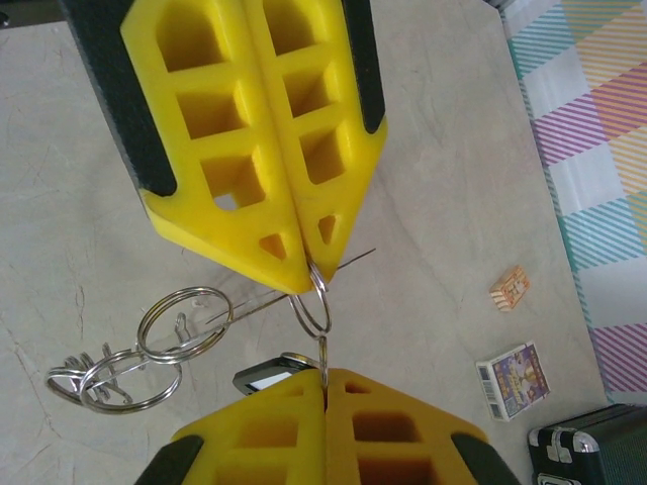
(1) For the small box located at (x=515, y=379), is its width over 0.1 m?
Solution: no
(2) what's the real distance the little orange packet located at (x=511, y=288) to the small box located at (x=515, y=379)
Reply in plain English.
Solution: Straight line: 0.103 m.
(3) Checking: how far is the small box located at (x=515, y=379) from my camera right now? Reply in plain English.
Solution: That's 0.407 m.
